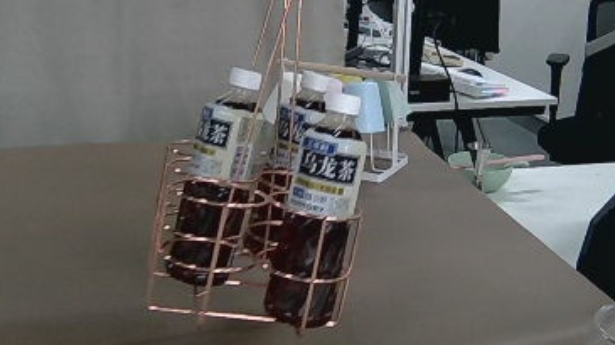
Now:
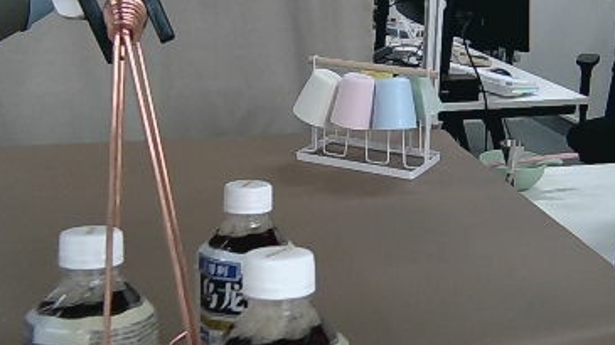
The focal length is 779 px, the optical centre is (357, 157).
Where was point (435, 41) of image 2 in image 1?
[404, 44]
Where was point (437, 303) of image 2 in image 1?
[400, 307]
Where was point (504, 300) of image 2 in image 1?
[466, 304]
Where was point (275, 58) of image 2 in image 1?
[246, 58]
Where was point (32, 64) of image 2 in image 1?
[0, 64]
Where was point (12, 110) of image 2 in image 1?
out of view
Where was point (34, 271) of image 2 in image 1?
out of view
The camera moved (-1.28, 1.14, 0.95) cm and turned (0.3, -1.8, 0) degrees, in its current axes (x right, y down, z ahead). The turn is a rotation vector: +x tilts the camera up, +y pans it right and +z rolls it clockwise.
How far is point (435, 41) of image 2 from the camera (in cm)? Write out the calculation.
In image 1: (404, 44)
Lens distortion: small
With the camera's turn undone = (404, 44) rotated by (-0.3, 1.8, 0) degrees = (429, 48)
Parallax in y = 48 - 41 = 7 px, too small to triangulate
Depth by eye ≈ 154.5 cm
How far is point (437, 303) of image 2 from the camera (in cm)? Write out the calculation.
In image 1: (400, 307)
Lens distortion: small
With the camera's turn undone = (400, 307) rotated by (-0.3, 1.8, 0) degrees = (425, 312)
Parallax in x = 425 - 437 = -12 px
Pixels from centre = 425 - 357 = 68 px
Depth = (focal length * move right - pixels from centre * move ahead) / parallax = (779 * (-1.28) - 68 * 0.95) / (-12) = (-997.12 - 64.6) / (-12) = -1061.72 / (-12) = 88.5 cm
